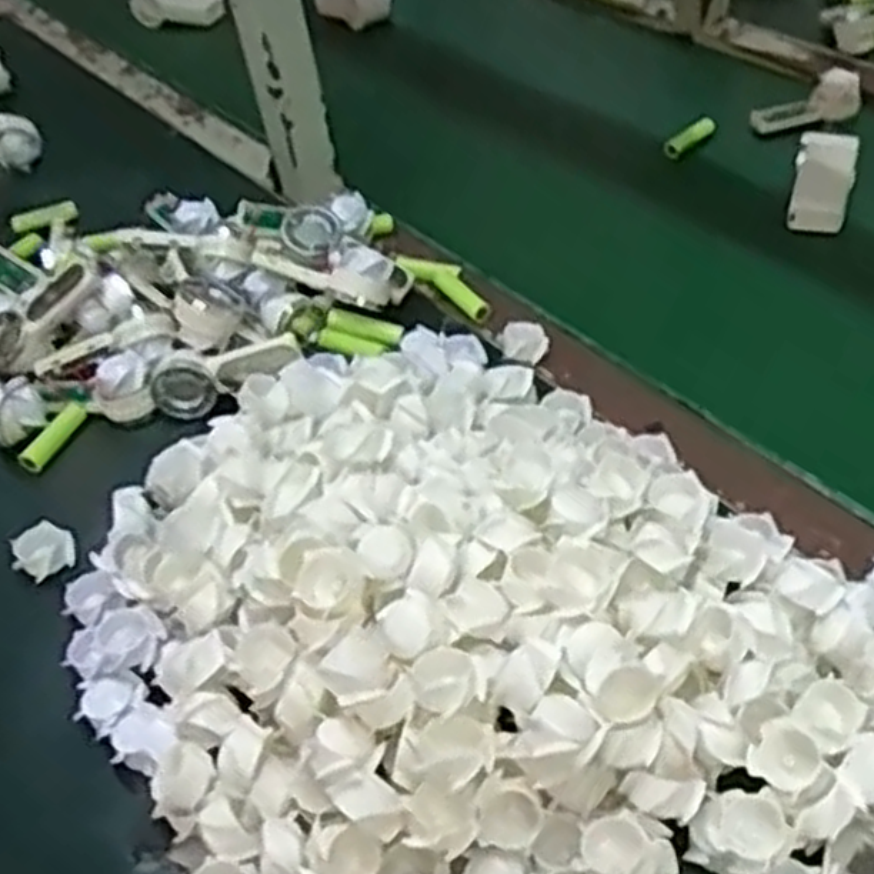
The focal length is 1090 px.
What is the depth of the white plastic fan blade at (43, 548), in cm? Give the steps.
Edge pixels: (10, 552), (77, 552)
Actual size ≈ 3.7 cm
Size in pixels = 77 − 10 = 67 px
Distance = focal length × actual size ÷ size in pixels = 1090 × 3.7 ÷ 67 = 60.2 cm
